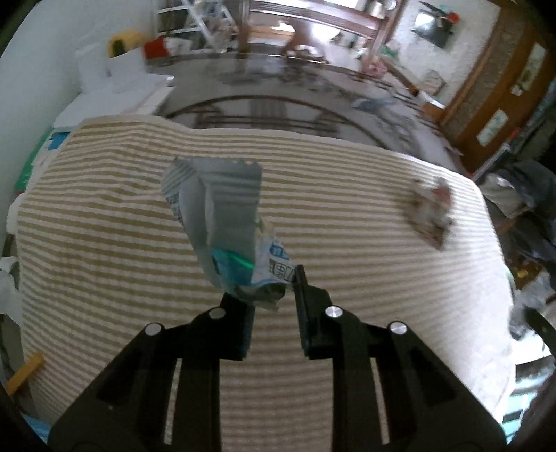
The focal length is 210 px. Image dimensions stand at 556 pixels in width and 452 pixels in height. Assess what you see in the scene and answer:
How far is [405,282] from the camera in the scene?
0.195 m

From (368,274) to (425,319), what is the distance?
0.317ft

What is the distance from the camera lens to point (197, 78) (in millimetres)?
329

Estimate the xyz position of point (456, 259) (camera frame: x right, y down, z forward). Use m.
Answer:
(0.258, 0.060, 0.222)

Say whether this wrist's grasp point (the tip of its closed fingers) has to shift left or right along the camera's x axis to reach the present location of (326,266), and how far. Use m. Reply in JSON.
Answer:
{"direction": "right", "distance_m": 0.046}

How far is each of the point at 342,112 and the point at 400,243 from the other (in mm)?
247

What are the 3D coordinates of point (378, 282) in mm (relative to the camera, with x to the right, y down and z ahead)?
(102, 64, 191)

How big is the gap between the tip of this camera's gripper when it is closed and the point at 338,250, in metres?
0.093

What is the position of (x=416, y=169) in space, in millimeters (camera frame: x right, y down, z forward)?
(229, -79, 291)

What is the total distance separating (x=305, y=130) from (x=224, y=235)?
0.262m

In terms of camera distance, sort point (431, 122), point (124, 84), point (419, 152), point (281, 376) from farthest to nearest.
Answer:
1. point (431, 122)
2. point (419, 152)
3. point (124, 84)
4. point (281, 376)

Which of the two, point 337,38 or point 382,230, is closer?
point 382,230

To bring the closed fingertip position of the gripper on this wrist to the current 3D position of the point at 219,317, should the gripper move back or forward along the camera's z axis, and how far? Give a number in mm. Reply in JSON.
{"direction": "back", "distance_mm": 55}

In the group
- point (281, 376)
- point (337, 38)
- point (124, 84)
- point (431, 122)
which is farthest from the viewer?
point (337, 38)

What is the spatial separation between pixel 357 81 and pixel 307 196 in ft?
1.396

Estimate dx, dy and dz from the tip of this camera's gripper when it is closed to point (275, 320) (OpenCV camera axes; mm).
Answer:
(-1, 49, 31)

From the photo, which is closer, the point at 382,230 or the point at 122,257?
the point at 122,257

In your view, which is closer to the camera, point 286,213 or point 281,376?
point 281,376

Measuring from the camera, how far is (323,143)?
0.890 ft

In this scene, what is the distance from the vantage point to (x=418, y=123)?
0.398 meters

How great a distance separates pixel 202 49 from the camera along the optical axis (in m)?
0.661

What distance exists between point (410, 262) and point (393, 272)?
0.102ft

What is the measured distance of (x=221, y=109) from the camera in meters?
0.283

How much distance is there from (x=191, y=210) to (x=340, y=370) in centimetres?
6.8

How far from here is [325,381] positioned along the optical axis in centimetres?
13.9

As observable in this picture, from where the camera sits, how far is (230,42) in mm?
1048

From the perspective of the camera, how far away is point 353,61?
274.7 cm
